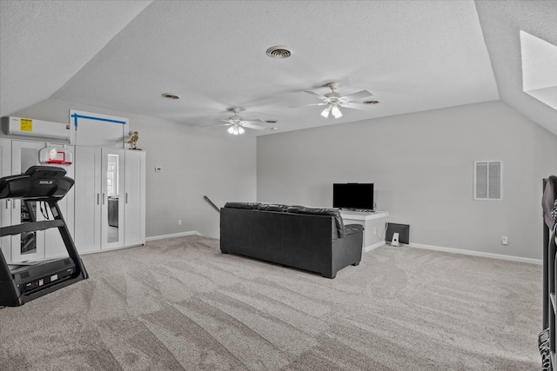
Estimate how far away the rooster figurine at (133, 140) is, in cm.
588.3
